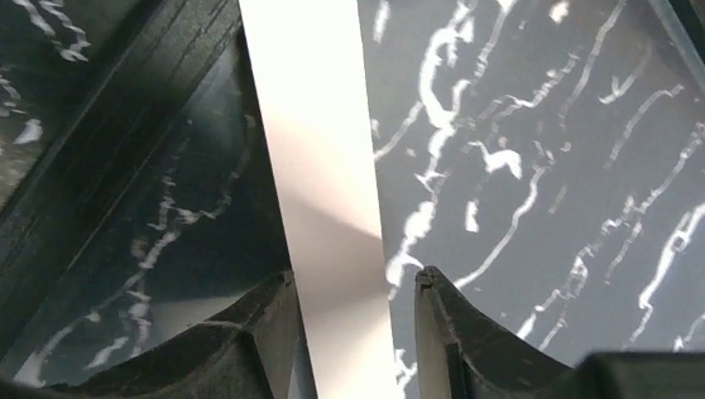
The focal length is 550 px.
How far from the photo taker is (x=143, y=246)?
0.454 ft

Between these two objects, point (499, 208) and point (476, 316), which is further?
point (499, 208)

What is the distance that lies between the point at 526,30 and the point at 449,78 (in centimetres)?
2.9

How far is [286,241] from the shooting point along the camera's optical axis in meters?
0.153

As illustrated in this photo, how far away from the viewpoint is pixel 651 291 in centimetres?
22.8

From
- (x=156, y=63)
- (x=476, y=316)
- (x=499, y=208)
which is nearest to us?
(x=476, y=316)

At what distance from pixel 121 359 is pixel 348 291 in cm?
6.4

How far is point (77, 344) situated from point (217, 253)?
0.134 ft

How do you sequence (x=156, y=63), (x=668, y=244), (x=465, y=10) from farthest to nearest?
(x=668, y=244) > (x=465, y=10) > (x=156, y=63)

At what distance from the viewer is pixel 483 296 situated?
0.190 meters

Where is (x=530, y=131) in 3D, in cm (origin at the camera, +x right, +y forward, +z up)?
(5.7, 17.3, 2.2)

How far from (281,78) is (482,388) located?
9.5 centimetres

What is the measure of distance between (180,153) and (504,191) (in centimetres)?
10.1

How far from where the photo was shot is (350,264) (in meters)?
0.162

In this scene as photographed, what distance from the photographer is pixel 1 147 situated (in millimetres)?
120

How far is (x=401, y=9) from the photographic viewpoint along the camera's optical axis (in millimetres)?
143

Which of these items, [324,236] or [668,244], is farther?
[668,244]

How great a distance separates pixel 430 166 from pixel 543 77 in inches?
1.81

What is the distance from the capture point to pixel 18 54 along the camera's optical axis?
0.378ft

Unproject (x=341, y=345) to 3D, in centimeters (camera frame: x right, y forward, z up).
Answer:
(-0.3, 17.1, -4.6)

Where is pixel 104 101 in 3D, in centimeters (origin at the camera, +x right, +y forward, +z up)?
(-5.5, 12.4, 2.2)

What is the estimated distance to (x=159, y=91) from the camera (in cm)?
12.8

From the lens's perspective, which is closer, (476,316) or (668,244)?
(476,316)
